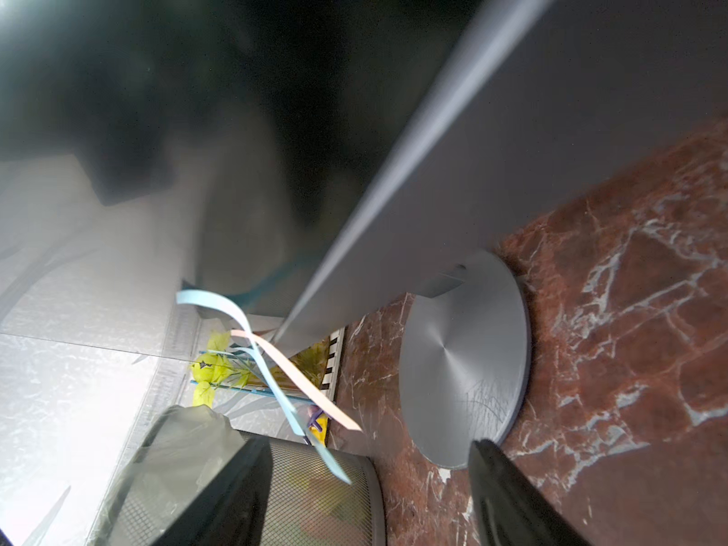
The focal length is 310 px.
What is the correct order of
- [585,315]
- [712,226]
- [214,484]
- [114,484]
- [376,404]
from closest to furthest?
[214,484] → [712,226] → [585,315] → [114,484] → [376,404]

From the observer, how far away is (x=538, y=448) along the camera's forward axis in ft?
0.67

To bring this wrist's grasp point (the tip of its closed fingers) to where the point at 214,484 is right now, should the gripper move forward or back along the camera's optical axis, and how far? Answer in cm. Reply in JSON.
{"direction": "back", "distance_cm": 2.2}

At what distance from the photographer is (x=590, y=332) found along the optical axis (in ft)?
0.63

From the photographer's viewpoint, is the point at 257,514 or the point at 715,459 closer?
the point at 257,514

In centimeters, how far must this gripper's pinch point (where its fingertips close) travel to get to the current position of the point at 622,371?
16.1

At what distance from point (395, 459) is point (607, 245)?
0.31 meters

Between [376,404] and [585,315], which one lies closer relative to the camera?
[585,315]

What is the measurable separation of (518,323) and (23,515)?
3.114ft

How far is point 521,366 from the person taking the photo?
21.7 centimetres

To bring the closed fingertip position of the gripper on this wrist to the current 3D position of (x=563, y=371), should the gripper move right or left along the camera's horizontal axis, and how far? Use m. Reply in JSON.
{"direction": "right", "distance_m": 0.130}

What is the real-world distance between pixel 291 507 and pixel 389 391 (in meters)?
0.17

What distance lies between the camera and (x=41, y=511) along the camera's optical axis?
1.991 ft

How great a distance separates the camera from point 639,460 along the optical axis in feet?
0.50

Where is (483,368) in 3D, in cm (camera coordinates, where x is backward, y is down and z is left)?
(-25.1, 7.4, -9.8)

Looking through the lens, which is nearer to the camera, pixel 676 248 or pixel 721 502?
pixel 721 502

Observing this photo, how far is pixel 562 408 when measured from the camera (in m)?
0.20

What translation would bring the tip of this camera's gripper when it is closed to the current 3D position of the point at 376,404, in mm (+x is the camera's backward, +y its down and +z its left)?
(-370, 135, -17)

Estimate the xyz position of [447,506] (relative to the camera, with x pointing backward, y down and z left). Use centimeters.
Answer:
(-26.8, 19.2, -7.4)

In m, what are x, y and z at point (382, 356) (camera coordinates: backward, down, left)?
(-0.482, 0.122, -0.030)

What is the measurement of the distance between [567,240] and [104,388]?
35.76 inches

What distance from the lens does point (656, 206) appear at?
0.570ft

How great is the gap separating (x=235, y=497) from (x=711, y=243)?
0.22 meters

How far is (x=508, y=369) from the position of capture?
22.7 cm

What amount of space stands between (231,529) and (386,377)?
39.9cm

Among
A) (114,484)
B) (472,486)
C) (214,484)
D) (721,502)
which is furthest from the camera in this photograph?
(114,484)

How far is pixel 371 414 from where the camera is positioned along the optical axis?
46.9 cm
